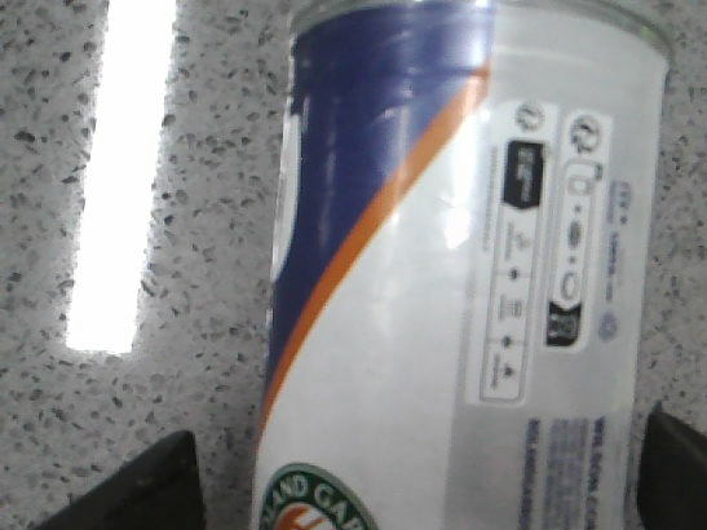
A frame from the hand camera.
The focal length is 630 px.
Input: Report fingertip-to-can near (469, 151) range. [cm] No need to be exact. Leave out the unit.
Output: 6
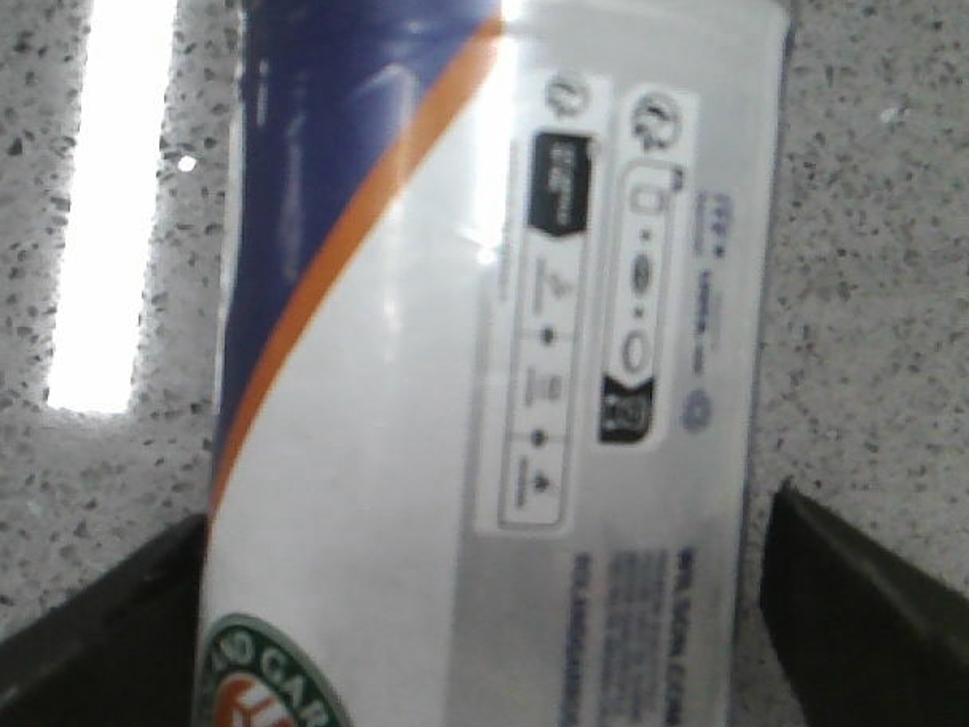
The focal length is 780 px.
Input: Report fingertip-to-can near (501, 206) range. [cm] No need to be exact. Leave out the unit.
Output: 6
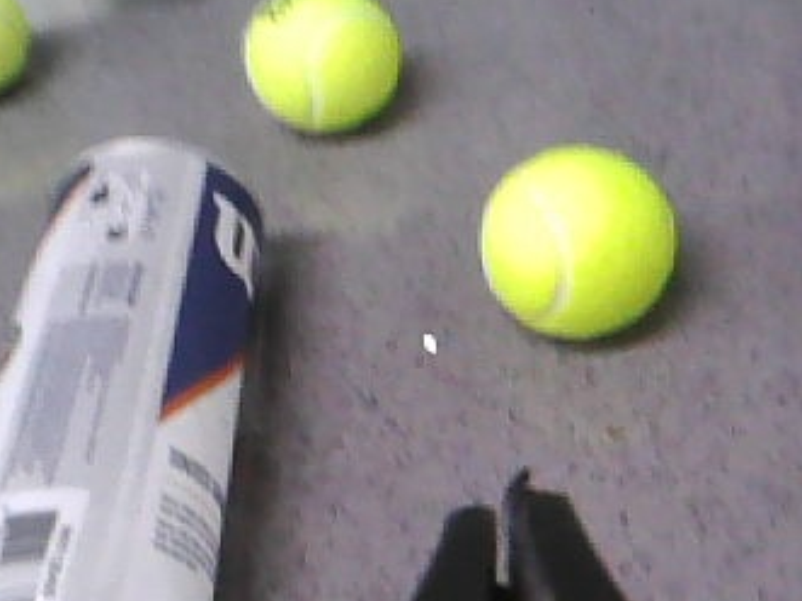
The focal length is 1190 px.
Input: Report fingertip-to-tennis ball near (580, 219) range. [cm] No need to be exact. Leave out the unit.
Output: 28
